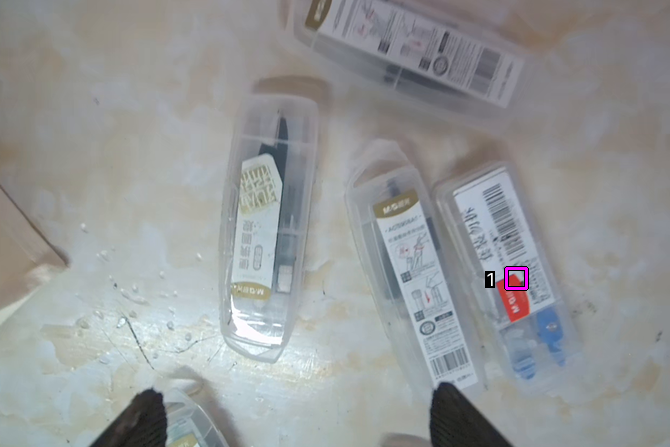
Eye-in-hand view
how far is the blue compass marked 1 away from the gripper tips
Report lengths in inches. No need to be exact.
6

